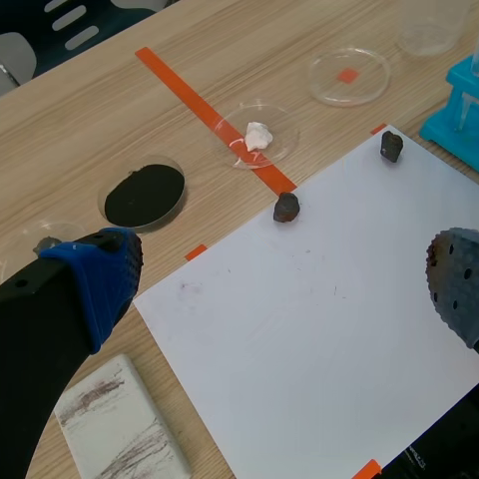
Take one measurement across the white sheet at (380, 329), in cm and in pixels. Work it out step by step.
Physical span: about 18.7 cm
Edge pixels: (300, 213), (440, 416)
Apparent span = sqrt((440 - 300)^2 + (416 - 213)^2) = 247 px
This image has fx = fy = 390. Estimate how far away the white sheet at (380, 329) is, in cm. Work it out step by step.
Distance = focal length * physical span / apparent span = 390 * 18.7 / 247 = 29.5 cm
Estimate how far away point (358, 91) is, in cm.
42.1
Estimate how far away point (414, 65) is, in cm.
42.9
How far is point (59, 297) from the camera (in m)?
0.084
